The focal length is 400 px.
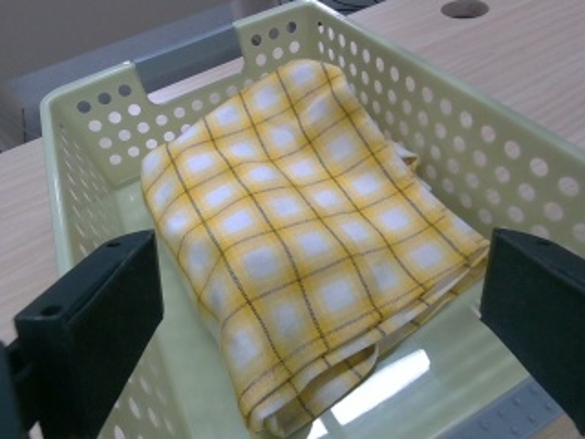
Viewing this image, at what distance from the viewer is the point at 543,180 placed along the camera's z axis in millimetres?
179

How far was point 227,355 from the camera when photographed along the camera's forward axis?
17.3cm

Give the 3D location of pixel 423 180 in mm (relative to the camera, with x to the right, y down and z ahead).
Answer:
(85, -26, 259)

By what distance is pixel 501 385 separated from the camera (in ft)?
0.60

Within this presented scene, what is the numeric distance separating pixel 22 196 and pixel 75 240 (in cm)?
19.8

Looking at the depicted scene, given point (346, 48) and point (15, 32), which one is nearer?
point (346, 48)

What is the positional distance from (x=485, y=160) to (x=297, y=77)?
130 mm

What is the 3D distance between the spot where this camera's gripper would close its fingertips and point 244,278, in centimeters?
7.8

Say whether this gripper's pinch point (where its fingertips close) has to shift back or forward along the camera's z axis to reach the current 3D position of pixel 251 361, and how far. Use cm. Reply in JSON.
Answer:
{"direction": "forward", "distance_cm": 5.1}

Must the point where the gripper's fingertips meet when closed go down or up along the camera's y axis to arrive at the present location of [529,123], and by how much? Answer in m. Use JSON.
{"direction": "up", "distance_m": 0.051}

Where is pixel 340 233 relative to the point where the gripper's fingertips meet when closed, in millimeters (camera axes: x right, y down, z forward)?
(17, 0, 101)

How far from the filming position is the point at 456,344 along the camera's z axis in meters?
0.20

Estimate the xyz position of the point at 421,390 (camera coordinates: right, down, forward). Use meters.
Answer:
(0.061, 0.081, 0.188)

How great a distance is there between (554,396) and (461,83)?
0.17 m

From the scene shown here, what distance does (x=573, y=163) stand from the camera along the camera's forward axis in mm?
164

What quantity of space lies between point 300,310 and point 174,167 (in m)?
0.12

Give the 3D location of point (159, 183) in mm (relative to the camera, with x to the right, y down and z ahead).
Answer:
(-82, -22, 246)

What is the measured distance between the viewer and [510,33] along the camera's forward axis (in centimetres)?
39.0

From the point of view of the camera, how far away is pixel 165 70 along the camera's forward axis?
28.6cm

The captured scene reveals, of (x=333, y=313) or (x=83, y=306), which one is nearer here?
(x=83, y=306)

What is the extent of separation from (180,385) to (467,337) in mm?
149

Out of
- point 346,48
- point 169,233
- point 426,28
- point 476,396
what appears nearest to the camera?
point 476,396

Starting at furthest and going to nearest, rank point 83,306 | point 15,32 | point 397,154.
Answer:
point 15,32, point 397,154, point 83,306

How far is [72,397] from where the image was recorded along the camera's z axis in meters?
0.06

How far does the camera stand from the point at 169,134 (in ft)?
1.03

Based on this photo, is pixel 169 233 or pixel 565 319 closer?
pixel 565 319

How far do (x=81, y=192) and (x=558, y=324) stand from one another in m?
0.23
